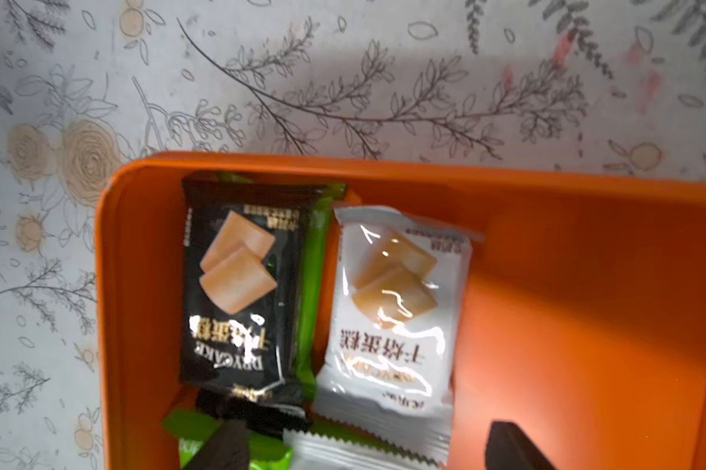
(1) Would pushing the white packet at [396, 305] to the left, as seen from the camera, move it toward the black packet at [239, 288]?
Solution: Yes
(2) With pixel x growing to the right, is the x of the white packet at [396, 305] minus the x of the black packet at [239, 288] positive or negative?
Solution: Positive
